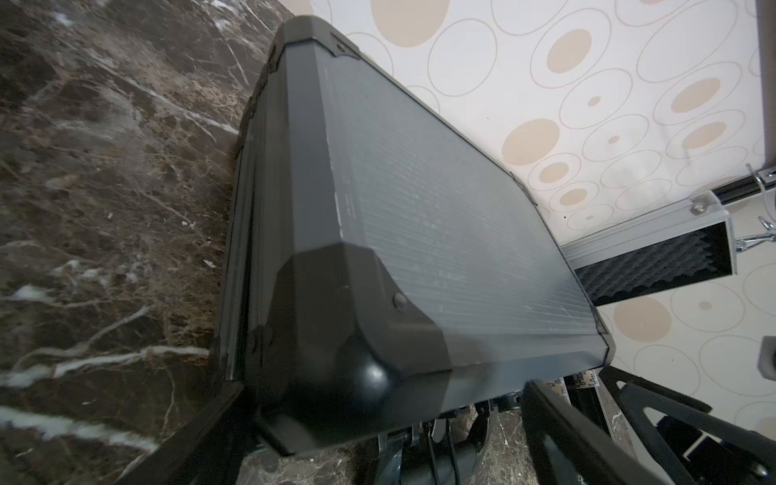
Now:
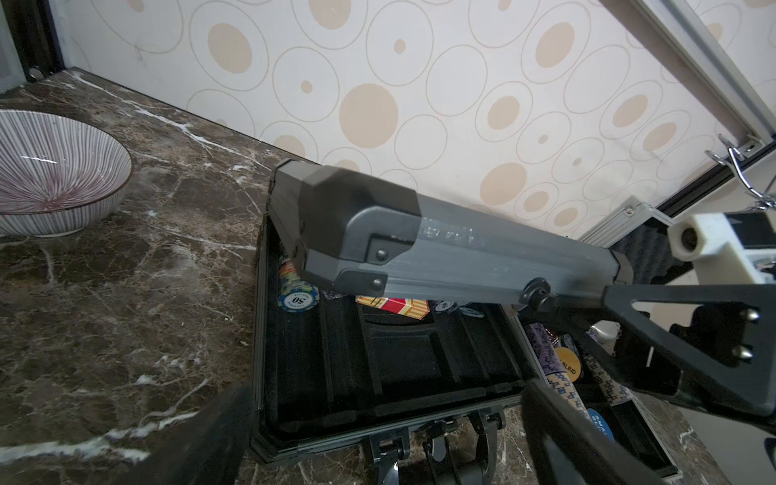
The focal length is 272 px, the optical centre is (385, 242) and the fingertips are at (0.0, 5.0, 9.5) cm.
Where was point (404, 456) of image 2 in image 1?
[411, 443]
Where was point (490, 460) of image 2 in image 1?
[485, 442]
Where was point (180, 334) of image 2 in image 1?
[105, 230]
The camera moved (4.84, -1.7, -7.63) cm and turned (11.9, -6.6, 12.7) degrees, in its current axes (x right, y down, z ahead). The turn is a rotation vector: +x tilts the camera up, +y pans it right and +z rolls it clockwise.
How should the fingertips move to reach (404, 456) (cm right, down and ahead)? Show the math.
Match in image 1: (411, 443)
Lens distortion: small
Without the rotation = (411, 443) rotated by (-11.9, 6.6, -12.7) degrees = (514, 538)
Shift in x = 514 - 404 = 110 px
Pixels from centre = 514 - 385 = 129 px
Depth = (focal length · move right - pixels from centre · move ahead) / shift = (272 · 4.84 - 129 · (-7.63)) / 110 = (1316.48 - (-984.27)) / 110 = 2300.75 / 110 = 20.9 cm
Right of the camera ≈ 1.5 cm
Down from the camera ≈ 15.5 cm
From the fingertips = (right, down, depth) - fingertips = (1.5, 15.5, 20.9) - (0.0, 5.0, 9.5) = (1.5, 10.5, 11.4) cm
Between the fingers? no
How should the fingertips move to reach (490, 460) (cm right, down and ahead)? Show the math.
Match in image 1: (485, 442)
Lens distortion: small
Without the rotation = (485, 442) rotated by (-11.9, 6.6, -12.7) degrees = (610, 524)
Shift in x = 610 - 490 = 120 px
Pixels from centre = 610 - 385 = 225 px
Depth = (focal length · move right - pixels from centre · move ahead) / shift = (272 · 4.84 - 225 · (-7.63)) / 120 = (1316.48 - (-1716.75)) / 120 = 3033.23 / 120 = 25.3 cm
Right of the camera ≈ 9.9 cm
Down from the camera ≈ 19.1 cm
From the fingertips = (right, down, depth) - fingertips = (9.9, 19.1, 25.3) - (0.0, 5.0, 9.5) = (9.9, 14.1, 15.8) cm
Between the fingers? no
